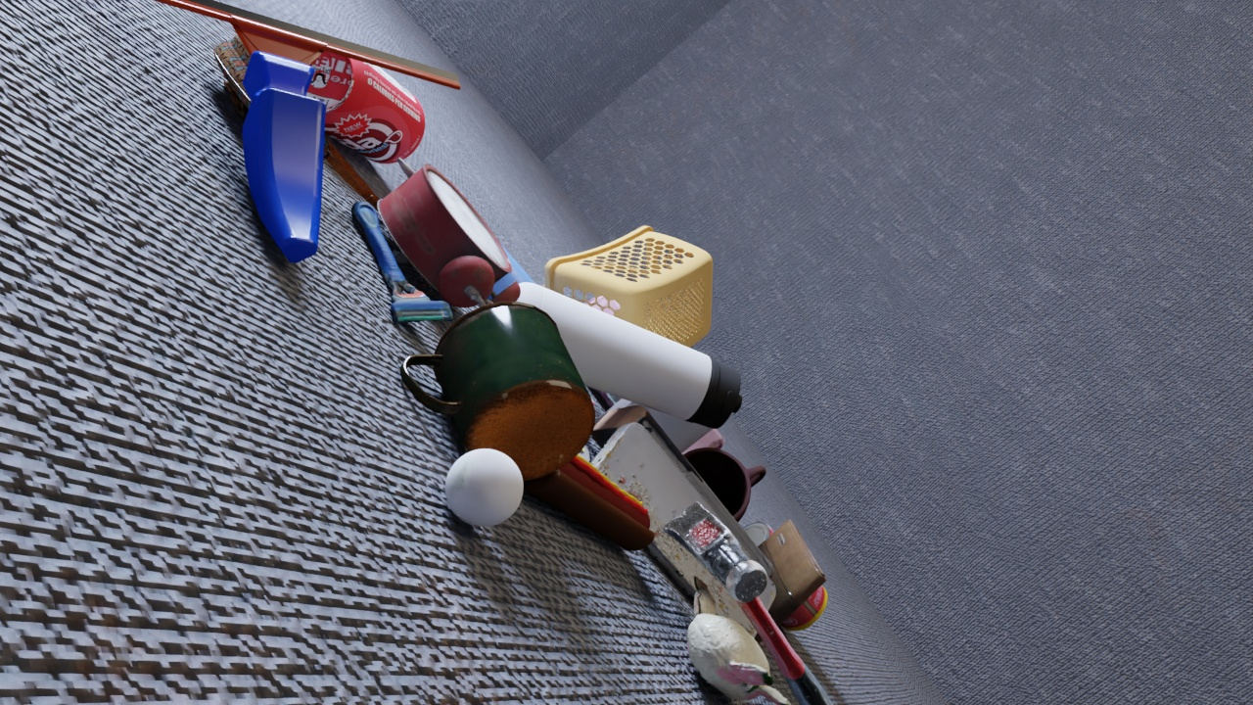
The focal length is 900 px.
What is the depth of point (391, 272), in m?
0.64
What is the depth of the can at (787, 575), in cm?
103.0
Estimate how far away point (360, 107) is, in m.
0.76
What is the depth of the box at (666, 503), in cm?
81.3
